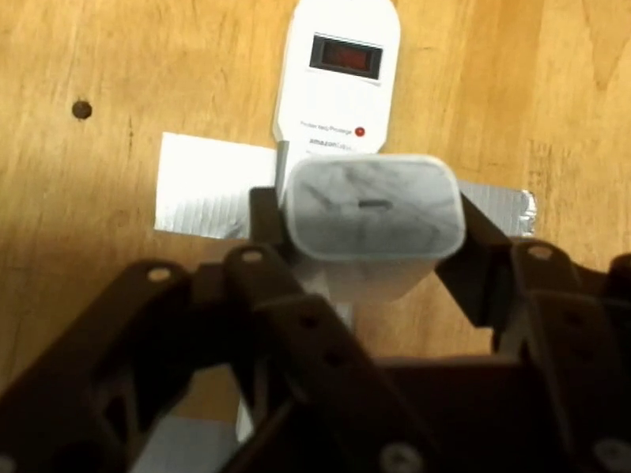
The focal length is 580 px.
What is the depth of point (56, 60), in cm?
28.1
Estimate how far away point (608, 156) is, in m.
0.304
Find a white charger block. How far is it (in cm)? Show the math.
Pixel: (372, 204)
Edge pixels: (289, 230), (464, 224)
Size in pixels = √((464 − 289)² + (230 − 224)²) = 175 px
Physical size ≈ 4.3 cm
Depth = focal length × physical size / size in pixels = 580 × 4.3 / 175 = 14.3 cm
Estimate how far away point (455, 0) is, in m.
0.303
